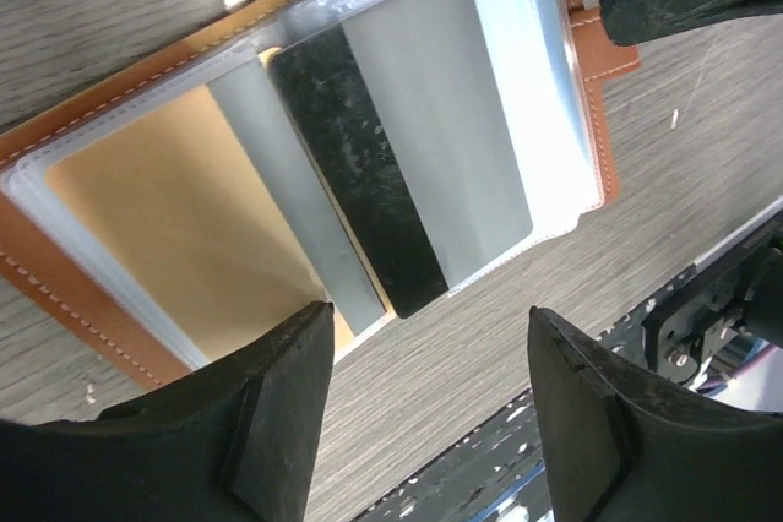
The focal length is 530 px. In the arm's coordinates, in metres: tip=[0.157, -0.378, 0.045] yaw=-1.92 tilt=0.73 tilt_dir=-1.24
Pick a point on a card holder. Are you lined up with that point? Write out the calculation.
Card holder: at (79, 218)
Going straight down, the gripper lands at: (404, 296)
Error right in the image ≈ -0.075 m
Error up in the image ≈ 0.041 m
Image right, in the arm's axes = (cos(yaw), sin(yaw)) = (cos(-1.92), sin(-1.92)) = (-0.342, -0.940)
Image up, in the arm's axes = (-sin(yaw), cos(yaw)) = (0.940, -0.342)
Move = error right × image right + error up × image up = -0.075 × (-0.342, -0.940) + 0.041 × (0.940, -0.342) = (0.064, 0.056) m
New position = tip + move = (0.157, -0.378) + (0.064, 0.056) = (0.221, -0.322) m
Distance to move = √(0.064² + 0.056²) = 0.085 m
Lined up (within 0.02 m)? 0.085 ≥ 0.02, so no
